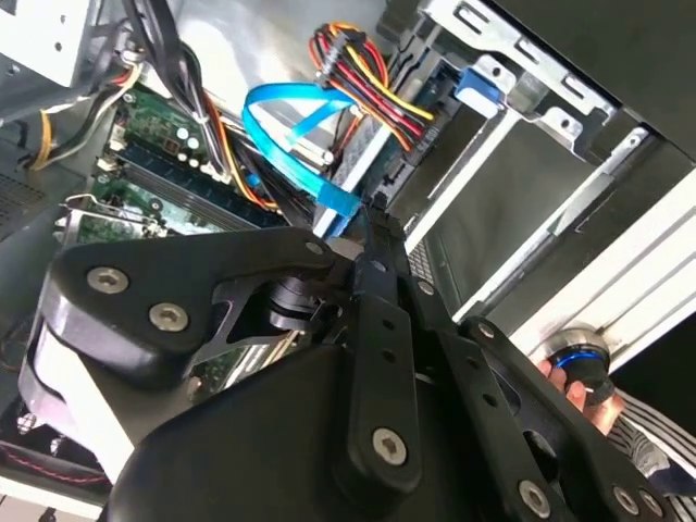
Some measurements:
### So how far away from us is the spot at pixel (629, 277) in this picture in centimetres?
40.0 centimetres

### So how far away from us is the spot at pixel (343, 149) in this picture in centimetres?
25.8 centimetres

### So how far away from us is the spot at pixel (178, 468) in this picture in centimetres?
5.4 centimetres

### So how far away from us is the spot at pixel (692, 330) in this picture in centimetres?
52.0 centimetres

